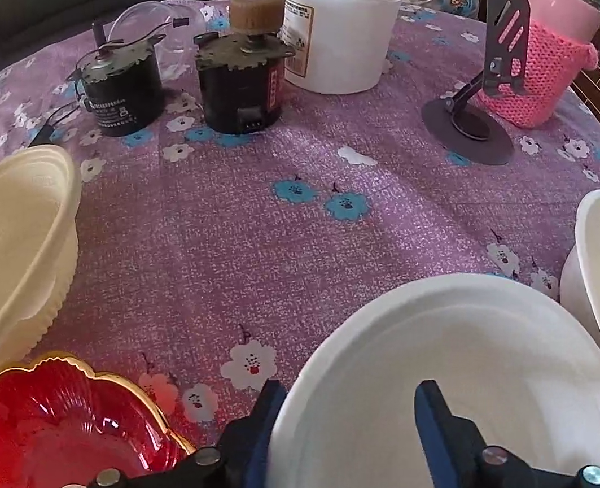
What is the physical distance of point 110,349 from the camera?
0.487 feet

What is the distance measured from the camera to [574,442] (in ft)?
0.311

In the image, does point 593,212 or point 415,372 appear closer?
point 415,372

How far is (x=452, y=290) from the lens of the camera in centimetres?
11.3

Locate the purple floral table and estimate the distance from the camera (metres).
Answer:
(250,255), 0.177 metres

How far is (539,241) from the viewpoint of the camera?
0.638 feet

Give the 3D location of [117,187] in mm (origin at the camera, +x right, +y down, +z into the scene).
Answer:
(-119, -40, 202)

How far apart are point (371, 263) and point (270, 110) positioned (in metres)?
0.124

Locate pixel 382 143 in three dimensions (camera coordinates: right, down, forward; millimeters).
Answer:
(54, -70, 227)

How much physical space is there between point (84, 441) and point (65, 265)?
0.084m

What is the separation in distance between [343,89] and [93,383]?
0.251m

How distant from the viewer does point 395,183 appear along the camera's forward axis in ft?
0.609

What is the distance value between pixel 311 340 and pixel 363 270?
46 millimetres

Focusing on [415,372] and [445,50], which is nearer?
[415,372]

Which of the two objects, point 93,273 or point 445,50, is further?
point 445,50

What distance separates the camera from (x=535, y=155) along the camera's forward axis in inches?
9.58

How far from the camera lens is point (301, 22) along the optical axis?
0.209 m

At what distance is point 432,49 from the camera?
327 millimetres
